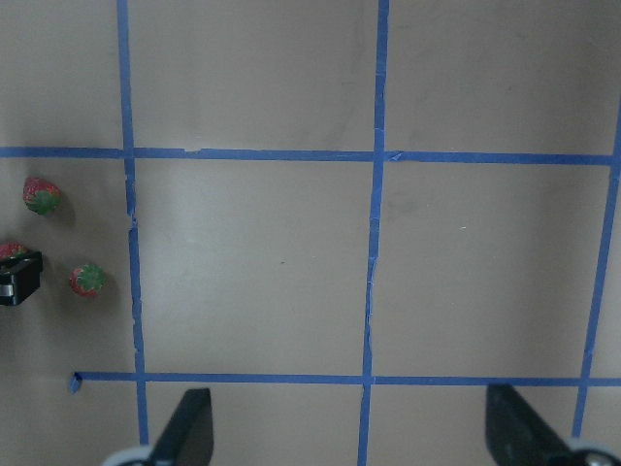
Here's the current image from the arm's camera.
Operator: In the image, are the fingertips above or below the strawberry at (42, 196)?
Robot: Below.
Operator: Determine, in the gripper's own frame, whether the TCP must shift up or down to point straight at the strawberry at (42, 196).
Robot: Up.
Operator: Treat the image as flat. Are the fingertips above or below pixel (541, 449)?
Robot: Above.
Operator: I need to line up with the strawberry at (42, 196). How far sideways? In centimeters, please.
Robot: Left 26.8 cm.
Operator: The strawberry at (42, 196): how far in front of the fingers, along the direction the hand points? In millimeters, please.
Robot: 267 mm.
